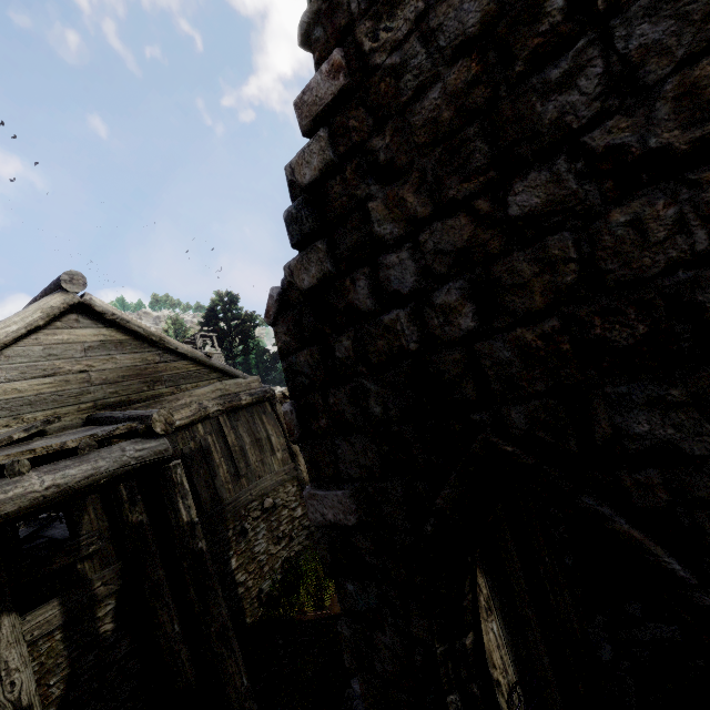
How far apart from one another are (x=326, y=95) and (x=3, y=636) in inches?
315

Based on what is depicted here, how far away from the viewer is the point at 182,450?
27.2 feet

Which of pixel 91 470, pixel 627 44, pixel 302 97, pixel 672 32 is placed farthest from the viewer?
pixel 91 470

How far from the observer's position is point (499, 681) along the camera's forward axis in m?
2.64

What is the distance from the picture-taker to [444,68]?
222 centimetres

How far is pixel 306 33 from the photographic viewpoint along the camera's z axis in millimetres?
2996

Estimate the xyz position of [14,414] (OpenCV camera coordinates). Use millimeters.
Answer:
(-5960, 1040, 6223)

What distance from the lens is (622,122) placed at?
1669mm

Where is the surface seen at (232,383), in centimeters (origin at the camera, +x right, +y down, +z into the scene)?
(-348, 80, 1009)

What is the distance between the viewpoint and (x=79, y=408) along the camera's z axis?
7.02 meters

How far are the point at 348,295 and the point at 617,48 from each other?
2019mm

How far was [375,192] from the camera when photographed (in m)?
2.65

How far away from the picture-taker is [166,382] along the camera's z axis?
338 inches

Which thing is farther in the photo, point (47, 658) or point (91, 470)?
point (47, 658)

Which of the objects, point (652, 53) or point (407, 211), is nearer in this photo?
point (652, 53)

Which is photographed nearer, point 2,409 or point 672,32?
point 672,32

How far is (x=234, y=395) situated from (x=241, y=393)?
262 mm

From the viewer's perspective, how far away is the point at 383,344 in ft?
8.89

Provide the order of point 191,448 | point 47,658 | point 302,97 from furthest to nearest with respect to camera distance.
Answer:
point 191,448
point 47,658
point 302,97

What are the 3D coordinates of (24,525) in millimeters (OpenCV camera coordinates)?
(-9508, 4906, 10227)

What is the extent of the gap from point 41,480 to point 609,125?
21.3ft

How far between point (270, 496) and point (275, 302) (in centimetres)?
795

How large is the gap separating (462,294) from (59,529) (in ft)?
41.9
